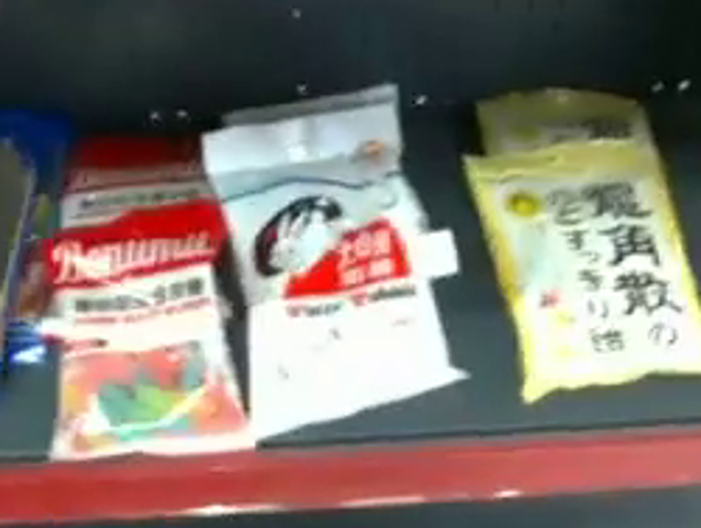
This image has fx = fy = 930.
Please check if the yellow candy bag at (x=576, y=206)'s width goes beyond 7 centimeters. Answer yes or no.
Yes.

